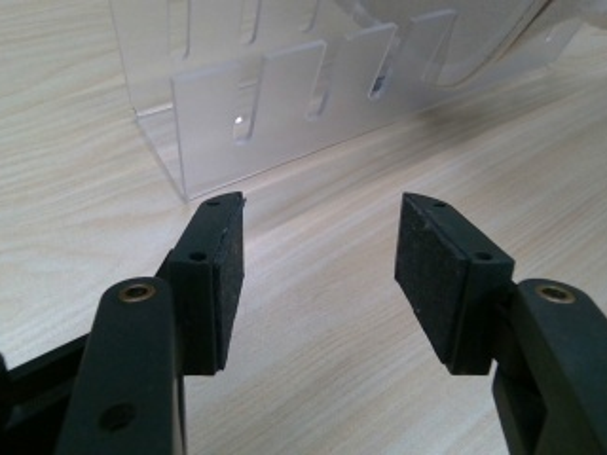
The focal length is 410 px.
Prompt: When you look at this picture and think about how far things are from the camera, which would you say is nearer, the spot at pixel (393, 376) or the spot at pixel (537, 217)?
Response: spot at pixel (393, 376)

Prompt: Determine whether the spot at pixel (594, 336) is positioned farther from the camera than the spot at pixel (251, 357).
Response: No.

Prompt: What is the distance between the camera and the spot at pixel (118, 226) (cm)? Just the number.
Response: 17.8

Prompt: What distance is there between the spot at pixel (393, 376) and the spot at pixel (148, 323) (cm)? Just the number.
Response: 12.0

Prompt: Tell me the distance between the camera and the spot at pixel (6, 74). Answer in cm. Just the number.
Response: 21.9

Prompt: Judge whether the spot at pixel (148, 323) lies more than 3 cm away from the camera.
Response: Yes.

